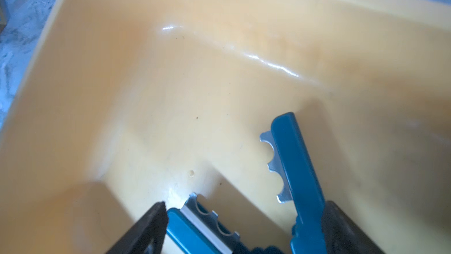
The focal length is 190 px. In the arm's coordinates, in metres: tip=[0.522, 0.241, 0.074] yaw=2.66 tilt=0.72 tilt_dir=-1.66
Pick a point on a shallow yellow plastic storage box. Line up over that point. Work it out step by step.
Shallow yellow plastic storage box: pixel (190, 42)
Going straight down, the gripper lands at: (266, 191)
Error right in the image ≈ -0.065 m
Error up in the image ≈ 0.111 m
Image right, in the arm's axes = (cos(yaw), sin(yaw)) = (cos(2.66), sin(2.66)) = (-0.886, 0.463)
Image up, in the arm's axes = (-sin(yaw), cos(yaw)) = (-0.463, -0.886)
Move = error right × image right + error up × image up = -0.065 × (-0.886, 0.463) + 0.111 × (-0.463, -0.886) = (0.006, -0.128) m
Goal = tip + move = (0.522, 0.241) + (0.006, -0.128) = (0.528, 0.113) m
Length of the move = √(0.006² + (-0.128)²) = 0.128 m
Lined up to begin with (within 0.02 m)? 0.128 ≥ 0.02, so no
